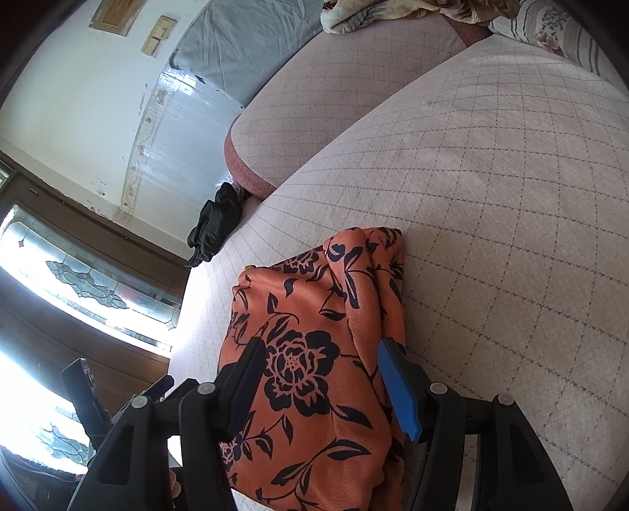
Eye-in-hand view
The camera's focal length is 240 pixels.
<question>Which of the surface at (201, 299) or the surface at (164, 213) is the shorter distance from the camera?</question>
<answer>The surface at (201, 299).</answer>
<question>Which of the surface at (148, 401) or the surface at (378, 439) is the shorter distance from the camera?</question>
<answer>The surface at (148, 401).</answer>
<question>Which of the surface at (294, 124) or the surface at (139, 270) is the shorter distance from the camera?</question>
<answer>The surface at (294, 124).</answer>
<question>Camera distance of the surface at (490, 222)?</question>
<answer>15.5 centimetres.</answer>
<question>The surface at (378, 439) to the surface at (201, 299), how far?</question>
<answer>68.4 centimetres.</answer>
